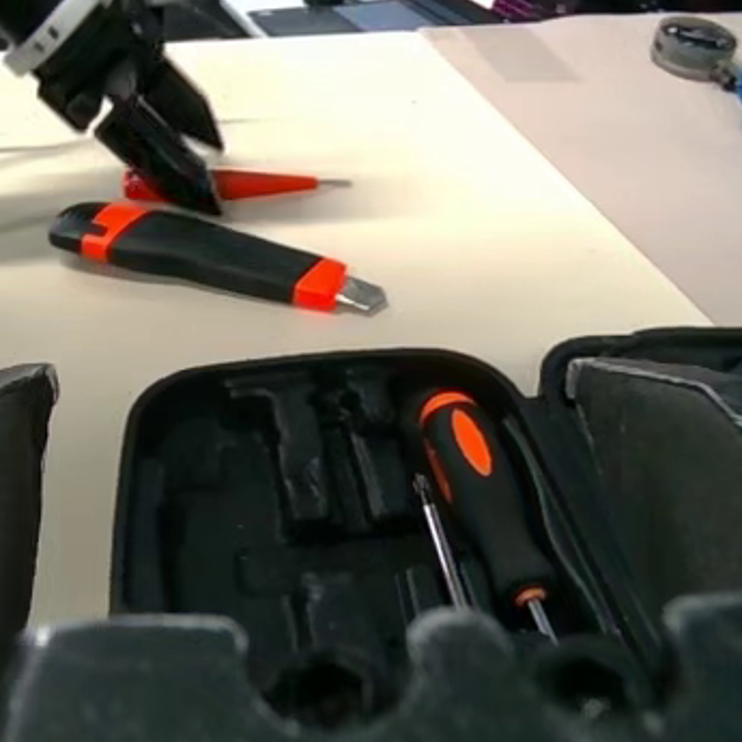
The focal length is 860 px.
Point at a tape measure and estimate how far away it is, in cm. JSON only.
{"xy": [693, 48], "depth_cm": 58.7}
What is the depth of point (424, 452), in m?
0.29
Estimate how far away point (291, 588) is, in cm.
24.8
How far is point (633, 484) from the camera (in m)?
0.09
